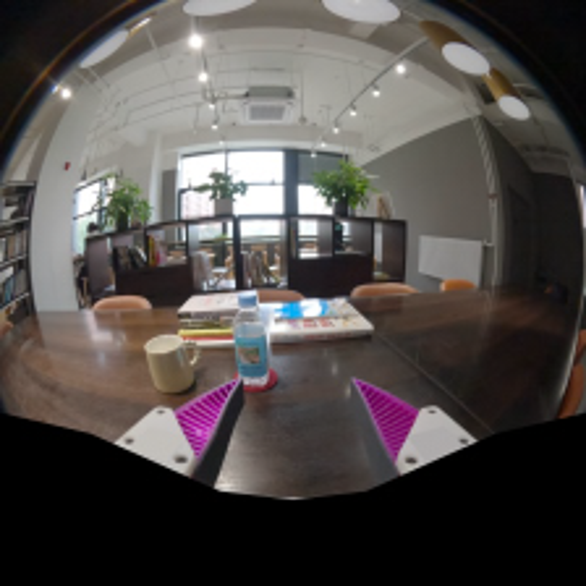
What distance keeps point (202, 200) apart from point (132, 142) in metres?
2.951

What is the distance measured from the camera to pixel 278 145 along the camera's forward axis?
538.9 cm

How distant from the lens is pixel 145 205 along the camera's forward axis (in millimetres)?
1633

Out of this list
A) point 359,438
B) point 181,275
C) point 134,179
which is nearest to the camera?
point 359,438

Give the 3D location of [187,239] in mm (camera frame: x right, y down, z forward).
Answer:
(-782, -387, 1516)

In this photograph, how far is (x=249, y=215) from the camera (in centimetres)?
162.2

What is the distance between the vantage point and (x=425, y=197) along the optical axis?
3506mm

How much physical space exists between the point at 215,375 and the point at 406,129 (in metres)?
5.530

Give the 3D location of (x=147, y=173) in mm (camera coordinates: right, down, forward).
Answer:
(-3799, -3076, 4410)

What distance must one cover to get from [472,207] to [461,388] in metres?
3.437

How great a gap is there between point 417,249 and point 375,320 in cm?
400.8

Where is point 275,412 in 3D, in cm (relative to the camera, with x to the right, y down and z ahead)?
(-2.9, 19.4, 33.5)

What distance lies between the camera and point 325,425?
0.991 feet

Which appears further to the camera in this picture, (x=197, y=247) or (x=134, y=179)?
(x=134, y=179)

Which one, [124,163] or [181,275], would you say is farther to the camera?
[124,163]

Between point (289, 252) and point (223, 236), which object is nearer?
point (289, 252)

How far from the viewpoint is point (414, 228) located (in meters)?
3.985

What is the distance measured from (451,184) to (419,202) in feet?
3.083

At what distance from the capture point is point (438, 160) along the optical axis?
2920 millimetres

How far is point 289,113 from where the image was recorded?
290.1 centimetres

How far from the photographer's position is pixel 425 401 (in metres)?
0.320

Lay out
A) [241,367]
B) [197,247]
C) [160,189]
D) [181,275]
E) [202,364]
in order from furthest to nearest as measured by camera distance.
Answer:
[160,189] > [197,247] > [181,275] > [202,364] > [241,367]

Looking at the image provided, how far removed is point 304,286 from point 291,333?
1200mm
